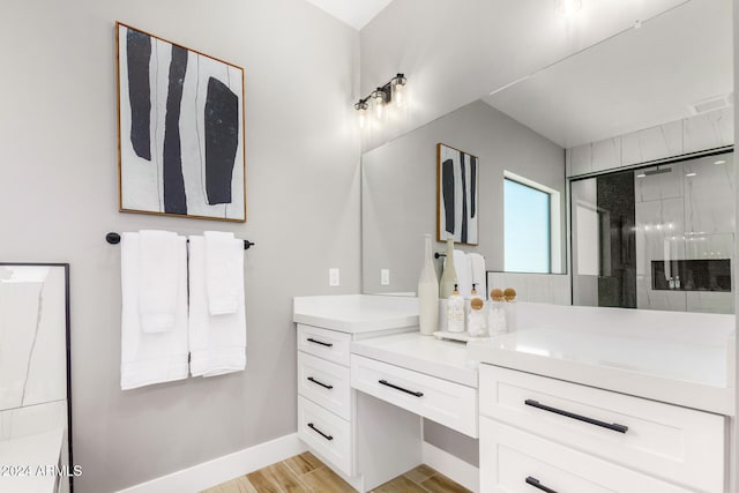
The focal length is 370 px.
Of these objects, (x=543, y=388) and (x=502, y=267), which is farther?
(x=502, y=267)

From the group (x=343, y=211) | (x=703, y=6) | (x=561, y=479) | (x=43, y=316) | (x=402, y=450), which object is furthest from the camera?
(x=343, y=211)

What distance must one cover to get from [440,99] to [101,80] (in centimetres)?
164

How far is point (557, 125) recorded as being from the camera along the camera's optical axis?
1587 millimetres

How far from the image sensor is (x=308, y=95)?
2.35 m

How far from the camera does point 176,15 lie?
1.84 m

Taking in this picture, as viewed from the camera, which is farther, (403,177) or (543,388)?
(403,177)

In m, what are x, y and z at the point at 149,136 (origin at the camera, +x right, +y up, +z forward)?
(-1.02, 0.51, 1.73)

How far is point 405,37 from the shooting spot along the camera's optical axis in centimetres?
228

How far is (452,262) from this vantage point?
1.97m

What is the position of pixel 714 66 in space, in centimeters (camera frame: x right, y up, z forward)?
(109, 57, 118)

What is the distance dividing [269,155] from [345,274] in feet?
2.89

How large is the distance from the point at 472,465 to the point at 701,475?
4.04 ft

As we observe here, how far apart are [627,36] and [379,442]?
2.02 m

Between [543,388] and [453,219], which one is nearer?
[543,388]

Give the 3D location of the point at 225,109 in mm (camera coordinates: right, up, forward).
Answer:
(-756, 722, 1962)

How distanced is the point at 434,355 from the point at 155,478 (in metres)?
1.43

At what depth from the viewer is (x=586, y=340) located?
1.32 meters

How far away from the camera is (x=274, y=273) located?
2.14 meters

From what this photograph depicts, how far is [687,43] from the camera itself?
4.05ft

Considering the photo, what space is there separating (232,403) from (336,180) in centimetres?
144

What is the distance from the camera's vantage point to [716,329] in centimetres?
116

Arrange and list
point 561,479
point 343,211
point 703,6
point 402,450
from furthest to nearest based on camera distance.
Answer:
point 343,211, point 402,450, point 703,6, point 561,479
